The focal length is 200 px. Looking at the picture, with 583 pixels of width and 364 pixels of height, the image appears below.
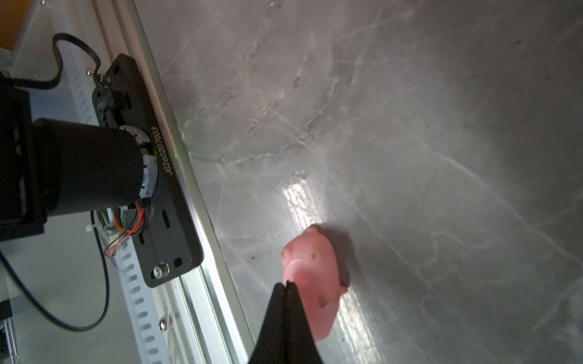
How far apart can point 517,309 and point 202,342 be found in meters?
0.206

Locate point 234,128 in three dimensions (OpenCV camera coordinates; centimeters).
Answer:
(-3.7, -3.2, 15.0)

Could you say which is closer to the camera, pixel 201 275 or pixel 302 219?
pixel 302 219

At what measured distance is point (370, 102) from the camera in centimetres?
11.1

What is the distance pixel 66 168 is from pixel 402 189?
19.9 cm

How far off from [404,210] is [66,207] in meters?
0.209

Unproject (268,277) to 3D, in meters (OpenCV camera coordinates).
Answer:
(-0.011, 0.065, 0.141)

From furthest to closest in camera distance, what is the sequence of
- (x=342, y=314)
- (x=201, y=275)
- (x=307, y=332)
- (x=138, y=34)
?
(x=138, y=34) → (x=201, y=275) → (x=342, y=314) → (x=307, y=332)

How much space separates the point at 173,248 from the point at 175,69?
141 millimetres

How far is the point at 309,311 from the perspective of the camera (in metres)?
0.094

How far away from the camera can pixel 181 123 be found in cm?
17.3

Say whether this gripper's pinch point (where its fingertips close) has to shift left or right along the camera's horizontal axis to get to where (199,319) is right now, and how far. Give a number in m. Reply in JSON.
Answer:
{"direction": "left", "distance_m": 0.071}

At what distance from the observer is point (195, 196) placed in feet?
0.555

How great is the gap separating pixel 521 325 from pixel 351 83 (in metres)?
0.129

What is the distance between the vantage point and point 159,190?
173mm

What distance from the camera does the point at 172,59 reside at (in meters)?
0.175

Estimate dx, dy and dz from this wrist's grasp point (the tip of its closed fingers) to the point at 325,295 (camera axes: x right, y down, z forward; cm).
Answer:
(2.1, 0.3, 0.3)

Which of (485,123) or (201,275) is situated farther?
(201,275)

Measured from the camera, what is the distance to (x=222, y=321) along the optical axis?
0.162 metres

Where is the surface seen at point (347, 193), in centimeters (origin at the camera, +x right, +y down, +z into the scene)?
(3.6, 0.9, 11.7)

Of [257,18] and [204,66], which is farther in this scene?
[204,66]

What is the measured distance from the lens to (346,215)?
11.8 cm

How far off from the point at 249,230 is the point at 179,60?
5.70 inches

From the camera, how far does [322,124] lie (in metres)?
0.122

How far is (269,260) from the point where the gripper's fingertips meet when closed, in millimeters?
47

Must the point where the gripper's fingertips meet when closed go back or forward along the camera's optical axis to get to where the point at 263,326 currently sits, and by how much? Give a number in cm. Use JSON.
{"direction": "back", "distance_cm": 2.6}

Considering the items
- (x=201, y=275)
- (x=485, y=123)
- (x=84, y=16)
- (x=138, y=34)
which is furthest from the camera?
(x=84, y=16)
